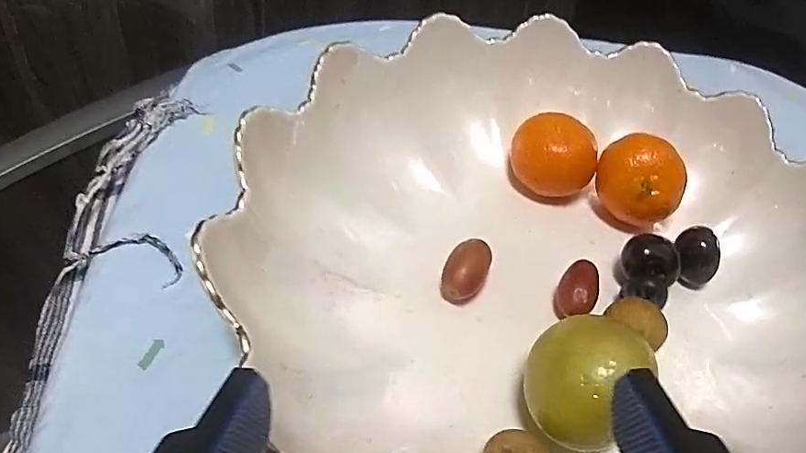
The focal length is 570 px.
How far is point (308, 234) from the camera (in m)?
0.228
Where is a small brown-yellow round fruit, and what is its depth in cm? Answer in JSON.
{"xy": [643, 307], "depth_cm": 21.7}
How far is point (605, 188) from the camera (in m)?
0.269
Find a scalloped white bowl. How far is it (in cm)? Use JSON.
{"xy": [362, 186], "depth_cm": 25.8}
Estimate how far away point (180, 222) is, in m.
0.255
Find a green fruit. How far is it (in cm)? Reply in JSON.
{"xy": [577, 360], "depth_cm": 17.7}
